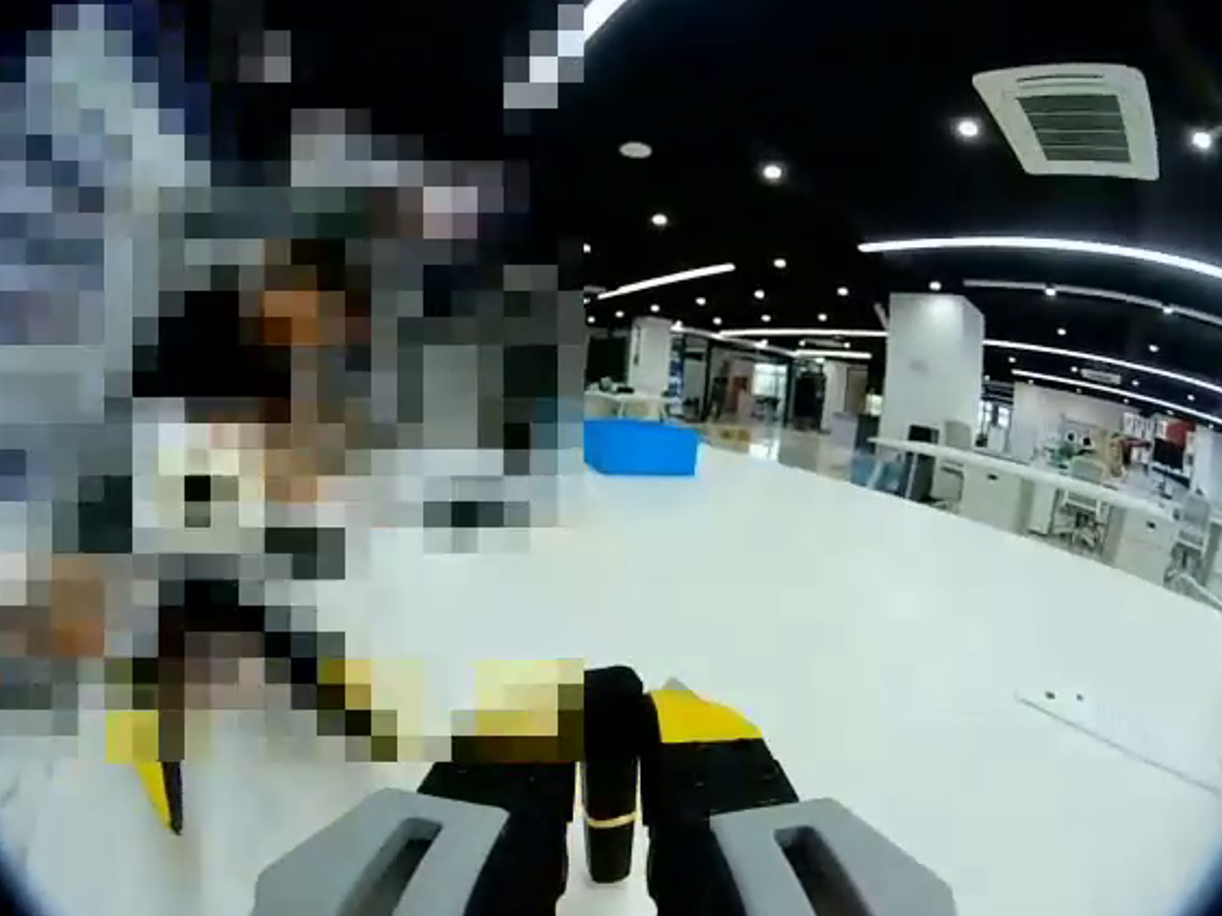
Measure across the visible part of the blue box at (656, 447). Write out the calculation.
True size ≈ 22.6 cm
Opposite edges: (584, 446), (697, 449)
Size in pixels = √((697 − 584)² + (449 − 446)²) = 113 px
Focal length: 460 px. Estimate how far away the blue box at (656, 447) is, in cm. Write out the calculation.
Distance from the camera = focal length × true size ÷ size in pixels = 460 × 22.6 ÷ 113 = 92.0 cm
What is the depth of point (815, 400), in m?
5.01
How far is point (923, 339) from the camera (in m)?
4.25
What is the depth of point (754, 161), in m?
2.65
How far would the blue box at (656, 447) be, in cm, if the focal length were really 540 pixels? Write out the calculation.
Distance from the camera = focal length × true size ÷ size in pixels = 540 × 22.6 ÷ 113 = 108.0 cm
